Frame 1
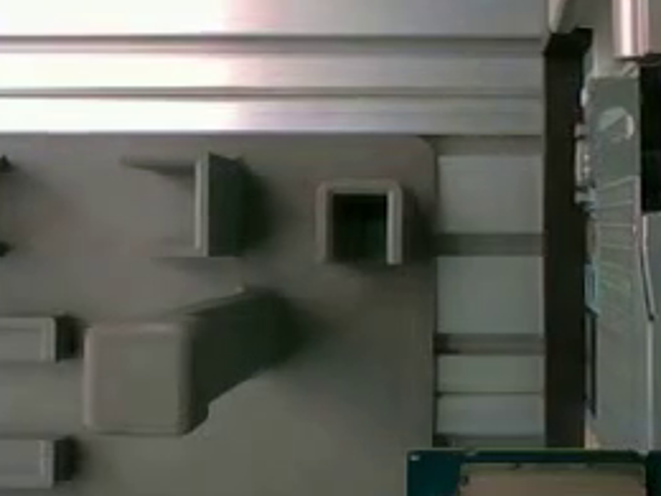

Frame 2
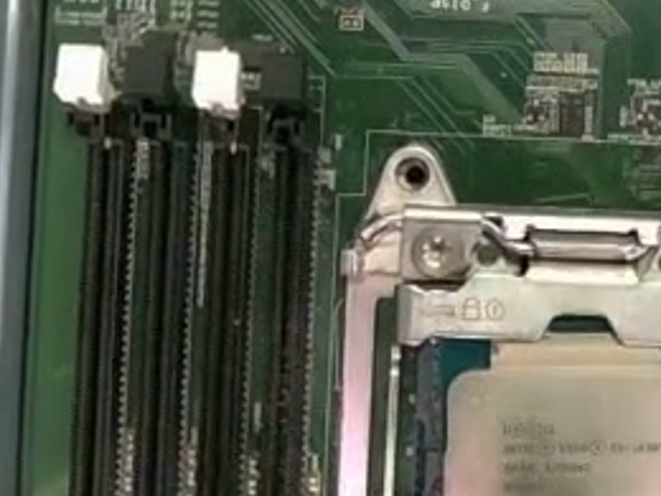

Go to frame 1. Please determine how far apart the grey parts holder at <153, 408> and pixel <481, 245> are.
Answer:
173 millimeters
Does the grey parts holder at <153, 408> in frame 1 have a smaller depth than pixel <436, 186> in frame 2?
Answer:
No
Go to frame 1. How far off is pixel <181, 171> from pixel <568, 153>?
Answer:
149 millimeters
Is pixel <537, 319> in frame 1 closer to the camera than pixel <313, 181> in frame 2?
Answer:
No
